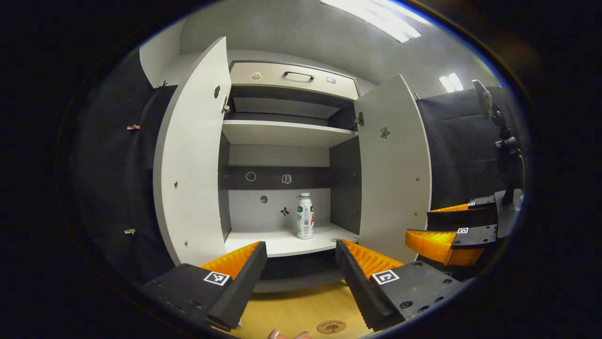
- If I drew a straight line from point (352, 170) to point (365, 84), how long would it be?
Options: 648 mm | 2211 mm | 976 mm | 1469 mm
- 2211 mm
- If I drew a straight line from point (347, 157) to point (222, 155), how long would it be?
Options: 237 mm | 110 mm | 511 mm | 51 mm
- 511 mm
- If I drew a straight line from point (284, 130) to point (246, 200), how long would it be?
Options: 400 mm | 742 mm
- 400 mm
